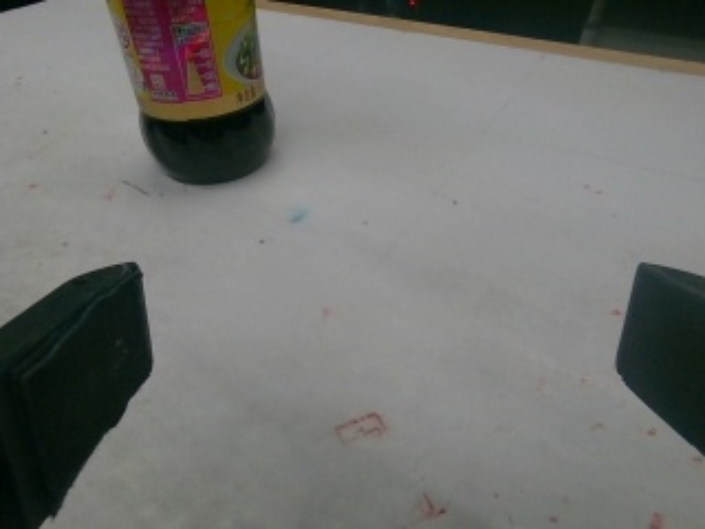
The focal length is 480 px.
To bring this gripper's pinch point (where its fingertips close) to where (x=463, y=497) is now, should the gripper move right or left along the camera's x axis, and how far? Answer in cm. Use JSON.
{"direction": "right", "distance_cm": 2.1}

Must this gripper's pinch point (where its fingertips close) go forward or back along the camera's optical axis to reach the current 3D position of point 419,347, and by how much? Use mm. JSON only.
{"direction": "forward", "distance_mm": 44}

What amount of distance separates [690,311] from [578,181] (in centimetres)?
17.4

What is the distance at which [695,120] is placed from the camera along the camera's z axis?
284 millimetres

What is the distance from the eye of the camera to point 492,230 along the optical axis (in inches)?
8.01

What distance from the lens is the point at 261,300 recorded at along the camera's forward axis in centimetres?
17.4

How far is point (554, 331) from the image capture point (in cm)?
16.1

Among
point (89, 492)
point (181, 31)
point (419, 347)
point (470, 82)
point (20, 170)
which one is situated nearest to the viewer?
point (89, 492)

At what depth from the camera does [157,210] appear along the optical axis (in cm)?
21.7

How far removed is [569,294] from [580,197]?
0.068 metres

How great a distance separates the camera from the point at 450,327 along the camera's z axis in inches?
6.42

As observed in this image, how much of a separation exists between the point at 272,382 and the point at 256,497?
3.5cm

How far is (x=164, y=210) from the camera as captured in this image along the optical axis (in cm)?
21.7

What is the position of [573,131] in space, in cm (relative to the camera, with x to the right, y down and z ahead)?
(12.5, -7.5, 27.2)

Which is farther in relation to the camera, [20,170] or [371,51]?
[371,51]

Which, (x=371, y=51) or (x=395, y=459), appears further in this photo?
(x=371, y=51)

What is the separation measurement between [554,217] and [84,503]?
0.651ft

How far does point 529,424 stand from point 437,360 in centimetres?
3.2

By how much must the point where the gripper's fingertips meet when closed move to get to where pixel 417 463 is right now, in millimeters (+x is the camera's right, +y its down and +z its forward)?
(11, 47, 15)

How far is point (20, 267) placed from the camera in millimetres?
188

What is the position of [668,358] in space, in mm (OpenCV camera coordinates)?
(51, 15, 79)

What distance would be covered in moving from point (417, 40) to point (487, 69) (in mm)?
81

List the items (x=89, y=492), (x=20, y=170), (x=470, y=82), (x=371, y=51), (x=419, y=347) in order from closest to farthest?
(x=89, y=492), (x=419, y=347), (x=20, y=170), (x=470, y=82), (x=371, y=51)

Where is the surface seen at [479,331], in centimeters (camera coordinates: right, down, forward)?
(4.2, 2.3, 16.1)

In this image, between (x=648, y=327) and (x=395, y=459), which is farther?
(x=395, y=459)

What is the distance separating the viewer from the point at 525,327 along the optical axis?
163 millimetres

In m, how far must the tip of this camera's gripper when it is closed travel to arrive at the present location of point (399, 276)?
0.070
